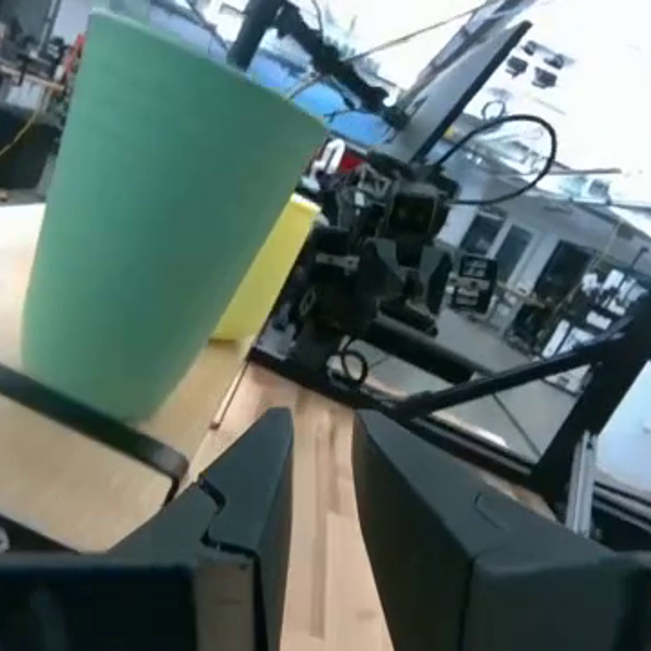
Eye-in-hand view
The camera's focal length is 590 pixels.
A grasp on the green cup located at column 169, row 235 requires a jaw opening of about 71 mm.
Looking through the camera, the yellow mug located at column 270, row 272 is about 328 mm away.
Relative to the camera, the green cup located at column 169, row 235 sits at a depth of 187 mm.
